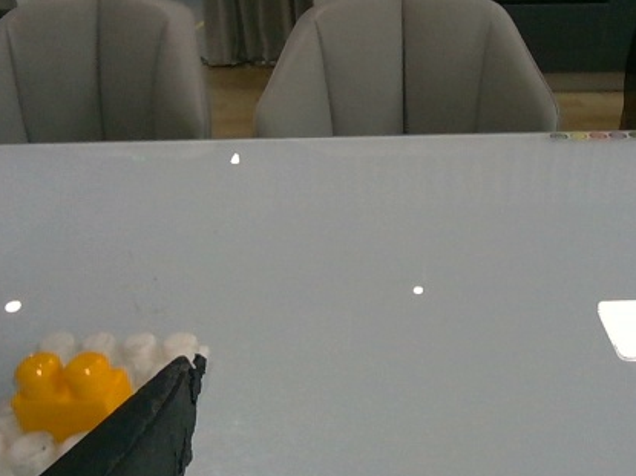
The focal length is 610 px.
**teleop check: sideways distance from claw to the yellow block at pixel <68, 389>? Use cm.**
Should be 19.8 cm left.

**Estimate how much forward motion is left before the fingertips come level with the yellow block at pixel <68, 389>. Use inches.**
7.8 in in the pointing direction.

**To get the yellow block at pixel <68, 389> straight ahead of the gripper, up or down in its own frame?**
It's down in the gripper's frame.

